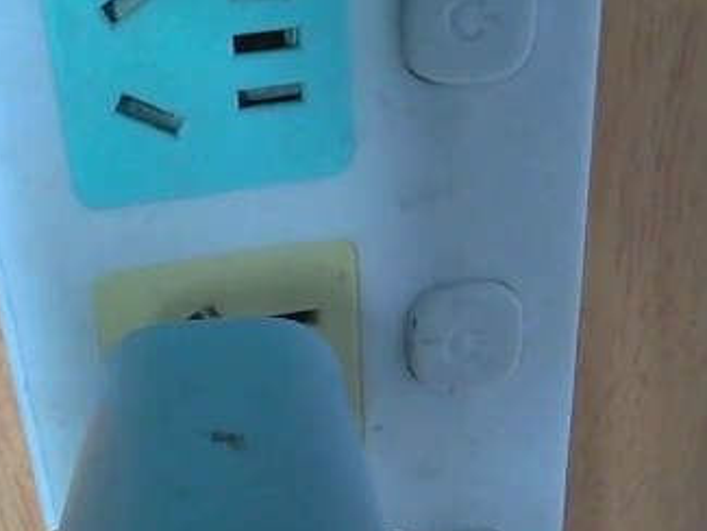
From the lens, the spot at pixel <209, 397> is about 7.7 cm away.
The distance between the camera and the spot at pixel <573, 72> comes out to 10.9 cm.
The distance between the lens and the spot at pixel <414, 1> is 9.8 cm.
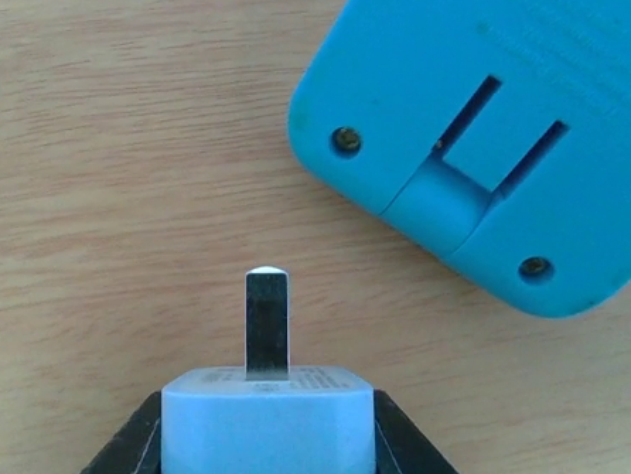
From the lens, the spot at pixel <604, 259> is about 9.5 cm away.
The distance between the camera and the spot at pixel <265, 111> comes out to 11.2 cm.
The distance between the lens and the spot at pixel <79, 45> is 10.7 cm.
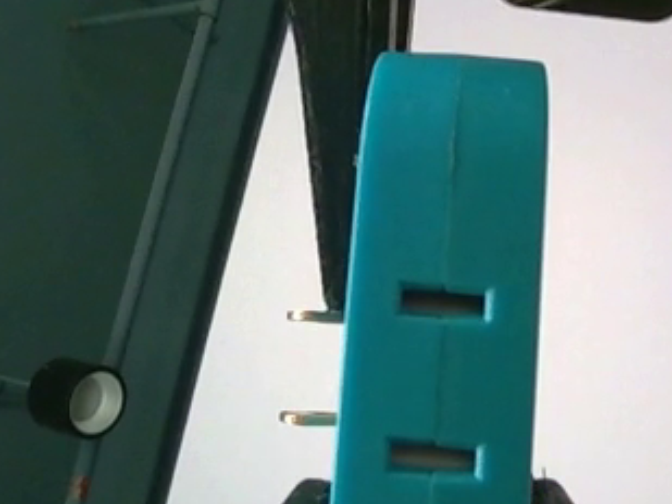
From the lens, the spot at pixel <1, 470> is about 264.5 cm away.
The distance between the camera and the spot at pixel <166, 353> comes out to 301.9 cm.
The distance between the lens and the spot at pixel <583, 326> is 60.4 cm.
